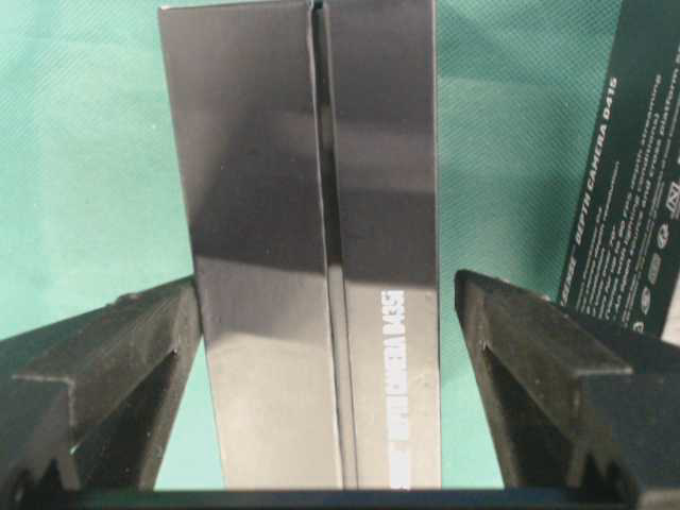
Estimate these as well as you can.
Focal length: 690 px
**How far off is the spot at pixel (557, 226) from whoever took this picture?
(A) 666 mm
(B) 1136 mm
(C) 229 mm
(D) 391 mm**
C

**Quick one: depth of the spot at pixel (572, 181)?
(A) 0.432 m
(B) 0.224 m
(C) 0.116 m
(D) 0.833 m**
B

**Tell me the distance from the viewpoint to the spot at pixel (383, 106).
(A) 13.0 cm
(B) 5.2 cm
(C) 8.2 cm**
A

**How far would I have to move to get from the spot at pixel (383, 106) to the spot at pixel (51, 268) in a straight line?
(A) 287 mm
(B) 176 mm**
B

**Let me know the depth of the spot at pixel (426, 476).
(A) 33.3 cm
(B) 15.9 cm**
B

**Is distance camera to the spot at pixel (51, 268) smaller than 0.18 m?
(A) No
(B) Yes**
A

